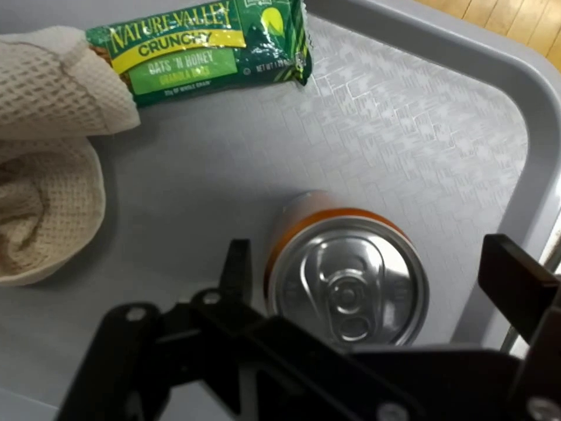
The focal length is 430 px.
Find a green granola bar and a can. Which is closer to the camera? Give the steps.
Green granola bar: at (215, 45), depth ≈ 21.1 cm
Can: at (345, 279), depth ≈ 14.0 cm
Compare the depths: 14.0 < 21.1
Closer: can
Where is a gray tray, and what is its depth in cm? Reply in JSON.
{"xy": [400, 135], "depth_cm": 23.8}
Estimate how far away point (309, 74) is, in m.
0.221
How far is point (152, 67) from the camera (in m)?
0.210
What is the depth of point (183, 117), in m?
0.238
